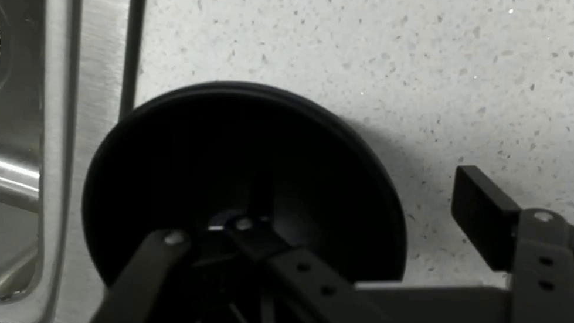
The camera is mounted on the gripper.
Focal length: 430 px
<question>Is pixel (228, 3) farther from the camera than pixel (496, 314), or is it the other way around?</question>
<answer>pixel (228, 3)</answer>
<question>How far is pixel (535, 65) from me, looking through this camera? A rough figure will do.</question>
<answer>approximately 7 in</answer>
<question>How far off is pixel (496, 4) from whoever took this picture? A rough figure will do.</question>
<answer>approximately 7 in</answer>
<question>What's the depth to pixel (63, 41)? A rough figure will do.</question>
<answer>approximately 8 in</answer>
<question>Looking at this photo, what's the depth of pixel (319, 8)? A rough figure will do.</question>
<answer>approximately 8 in</answer>
<question>Depth reading at pixel (4, 217)? A rough figure will do.</question>
<answer>approximately 14 in</answer>
<question>Checking: how far is pixel (496, 314) from pixel (228, 3)? A rough figure will do.</question>
<answer>approximately 6 in</answer>
